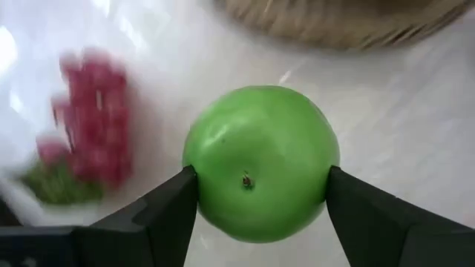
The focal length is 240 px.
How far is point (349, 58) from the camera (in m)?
0.235
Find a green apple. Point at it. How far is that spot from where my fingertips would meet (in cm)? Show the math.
Where the fingertips would meet: at (261, 177), depth ≈ 11.0 cm
Green apple: at (259, 163), depth ≈ 9.3 cm
Ahead = object depth - fingertip depth = 9.3 - 11.0 = -1.7 cm
Right of the fingertips ≈ -0.2 cm
Down from the fingertips ≈ -0.8 cm
Straight-line distance = √(ahead² + right² + down²) = √((-1.7)² + (-0.2)² + (-0.8)²) = 1.9 cm
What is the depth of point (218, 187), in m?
0.096
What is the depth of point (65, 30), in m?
0.241
